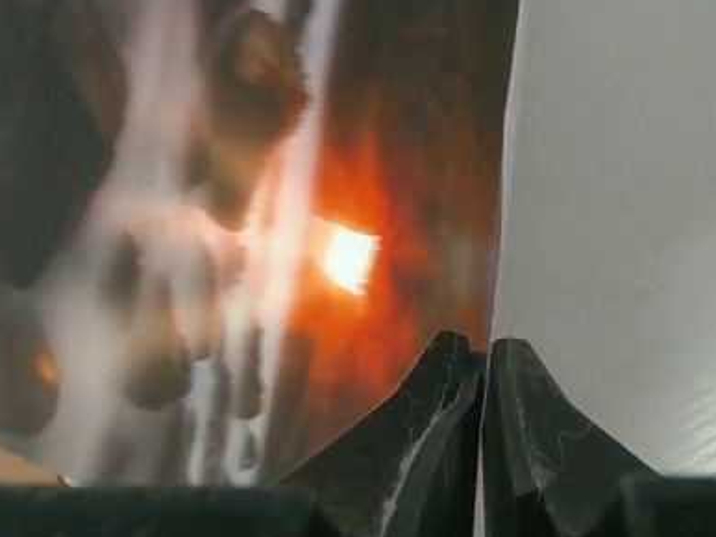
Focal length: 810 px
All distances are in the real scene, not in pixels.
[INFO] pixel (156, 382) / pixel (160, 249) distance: 5.5 centimeters.
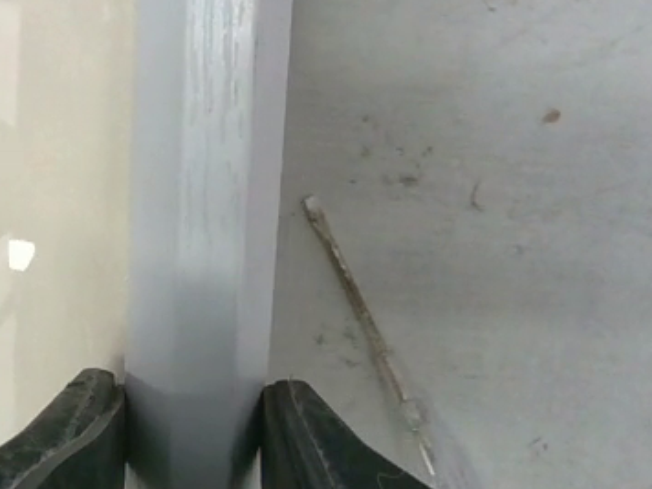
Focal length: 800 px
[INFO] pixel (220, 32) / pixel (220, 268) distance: 3.7 centimeters.
